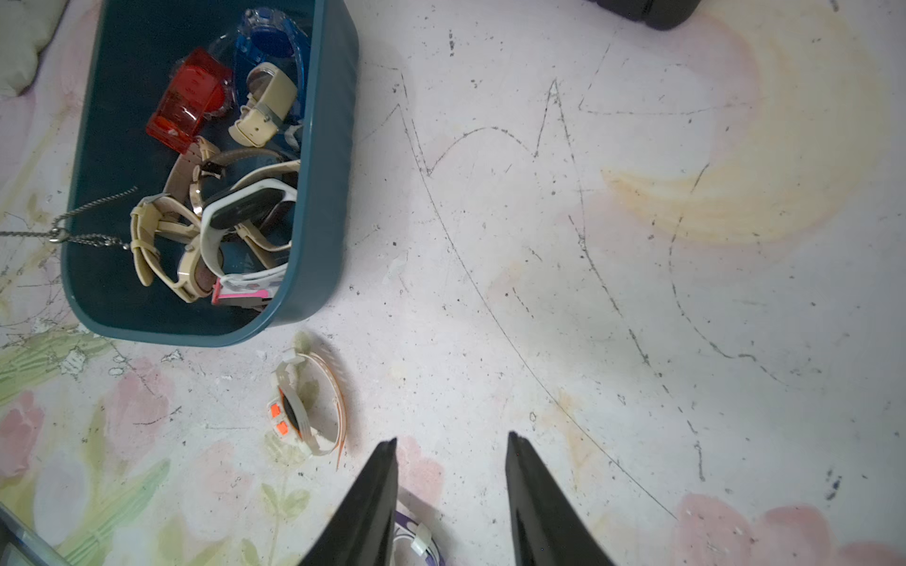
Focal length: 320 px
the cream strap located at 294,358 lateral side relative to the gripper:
left
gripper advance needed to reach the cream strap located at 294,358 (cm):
10.0
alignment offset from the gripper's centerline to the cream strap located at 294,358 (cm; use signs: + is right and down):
[-10.2, 4.9]
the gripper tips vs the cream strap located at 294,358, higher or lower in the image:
lower
